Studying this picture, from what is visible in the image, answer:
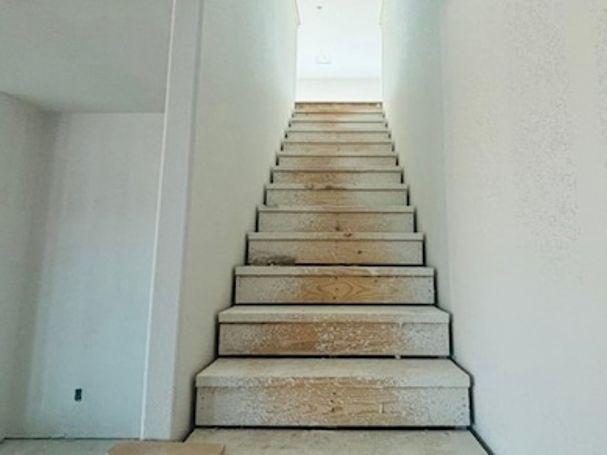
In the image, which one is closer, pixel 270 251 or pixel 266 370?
pixel 266 370

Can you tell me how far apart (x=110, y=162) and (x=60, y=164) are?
1.34 feet

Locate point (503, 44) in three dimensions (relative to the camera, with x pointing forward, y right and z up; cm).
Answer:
(108, 56, 52)

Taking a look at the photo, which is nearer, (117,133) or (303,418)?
(303,418)

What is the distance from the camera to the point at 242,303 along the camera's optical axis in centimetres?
207

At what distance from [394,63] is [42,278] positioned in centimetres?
337

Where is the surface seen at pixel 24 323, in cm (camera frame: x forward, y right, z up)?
(351, -215, -73)

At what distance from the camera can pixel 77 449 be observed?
3.29 metres

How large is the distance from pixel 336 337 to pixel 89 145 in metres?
2.98

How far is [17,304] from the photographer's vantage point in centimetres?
350

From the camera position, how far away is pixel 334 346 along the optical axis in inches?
67.4

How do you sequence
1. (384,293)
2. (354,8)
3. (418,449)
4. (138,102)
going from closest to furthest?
1. (418,449)
2. (384,293)
3. (138,102)
4. (354,8)

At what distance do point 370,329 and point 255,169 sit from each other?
1.26 metres

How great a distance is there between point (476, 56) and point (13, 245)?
3.58m

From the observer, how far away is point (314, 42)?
625 cm

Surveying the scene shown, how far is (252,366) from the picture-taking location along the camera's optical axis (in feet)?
5.26

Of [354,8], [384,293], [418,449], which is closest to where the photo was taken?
[418,449]

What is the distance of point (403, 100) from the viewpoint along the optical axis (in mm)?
2880

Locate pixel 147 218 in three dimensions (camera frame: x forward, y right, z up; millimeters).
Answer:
(3553, -1263, 87)

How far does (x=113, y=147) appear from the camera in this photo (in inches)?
144

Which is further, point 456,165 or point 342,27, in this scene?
point 342,27

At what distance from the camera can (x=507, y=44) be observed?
3.43ft

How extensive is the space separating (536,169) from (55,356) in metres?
3.74
